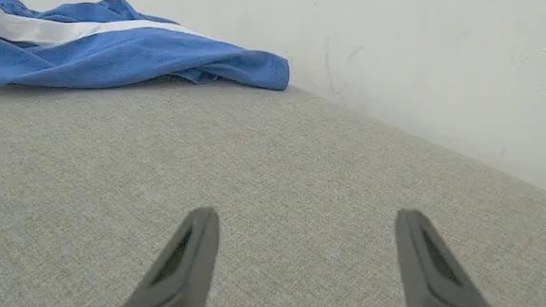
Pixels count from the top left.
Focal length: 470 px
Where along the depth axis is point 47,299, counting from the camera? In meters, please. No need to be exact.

Point 47,299 sits about 0.21 m away.

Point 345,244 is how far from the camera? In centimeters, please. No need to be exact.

It's 25 cm away.

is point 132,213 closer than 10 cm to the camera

no

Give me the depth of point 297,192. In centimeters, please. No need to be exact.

That's 28 cm.

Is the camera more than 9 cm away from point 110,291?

yes

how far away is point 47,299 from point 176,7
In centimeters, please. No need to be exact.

Best guess: 61 cm.

